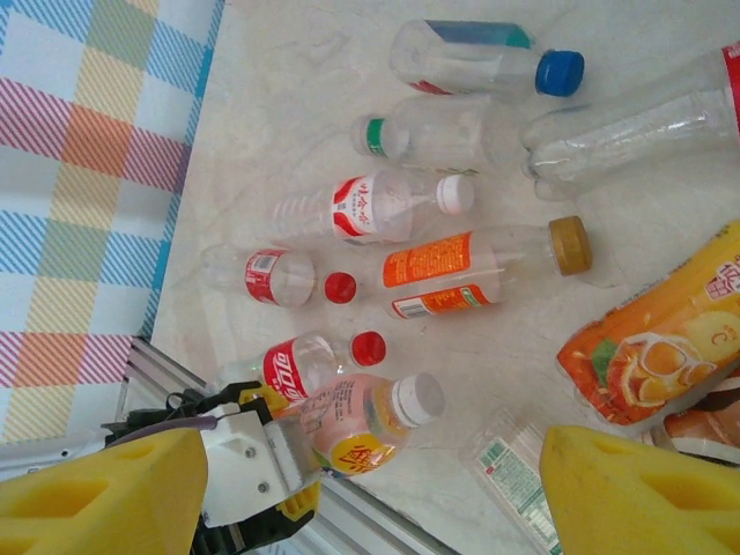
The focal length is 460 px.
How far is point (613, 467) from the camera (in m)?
0.071
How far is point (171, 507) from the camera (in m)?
0.079
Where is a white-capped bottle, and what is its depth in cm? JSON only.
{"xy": [389, 205], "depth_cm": 38.7}
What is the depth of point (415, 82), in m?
0.405
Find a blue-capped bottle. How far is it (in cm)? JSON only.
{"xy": [437, 57], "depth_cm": 38.0}
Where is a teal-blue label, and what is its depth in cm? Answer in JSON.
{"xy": [453, 31], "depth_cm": 37.0}
